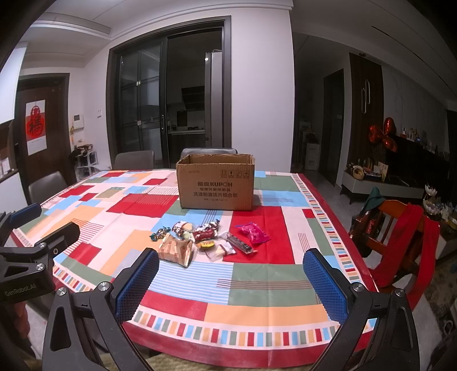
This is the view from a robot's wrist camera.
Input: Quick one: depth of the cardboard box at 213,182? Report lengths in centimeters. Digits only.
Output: 51.6
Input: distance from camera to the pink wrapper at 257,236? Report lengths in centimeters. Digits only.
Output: 41.4
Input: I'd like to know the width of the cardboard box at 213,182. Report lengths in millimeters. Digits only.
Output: 230
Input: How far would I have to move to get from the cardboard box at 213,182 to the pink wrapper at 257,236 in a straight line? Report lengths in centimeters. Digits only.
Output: 20.7
